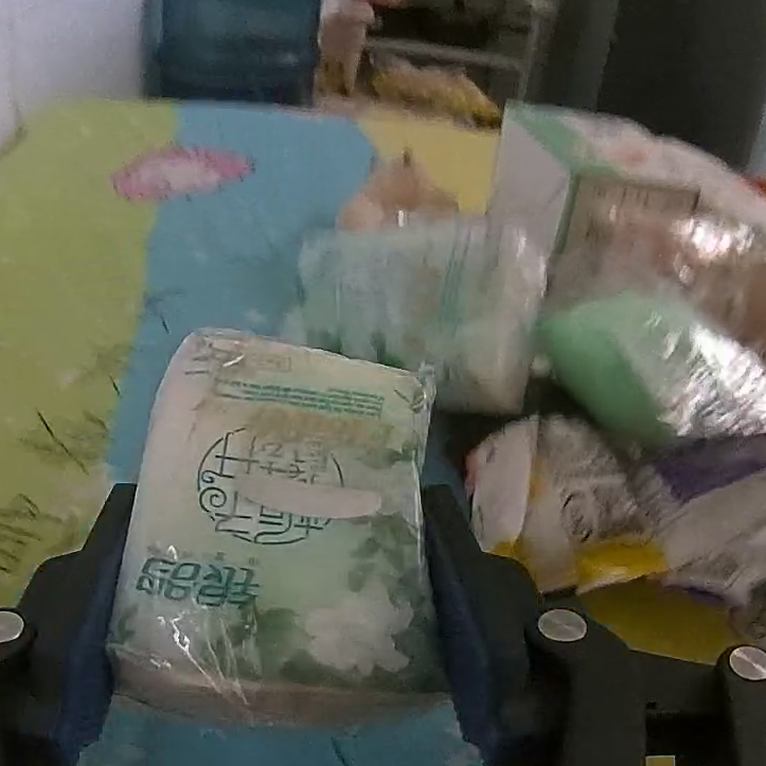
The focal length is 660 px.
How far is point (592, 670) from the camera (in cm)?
6.5
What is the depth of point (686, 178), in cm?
23.5
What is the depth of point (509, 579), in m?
0.086
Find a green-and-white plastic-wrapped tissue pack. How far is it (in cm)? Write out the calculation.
Position in the image: (274, 529)
Edges: (128, 524), (422, 528)
Apparent size = √((422 − 128)² + (528 − 524)²) = 294 px
True size ≈ 4.7 cm
Depth = focal length × true size / apparent size = 660 × 4.7 / 294 = 10.6 cm
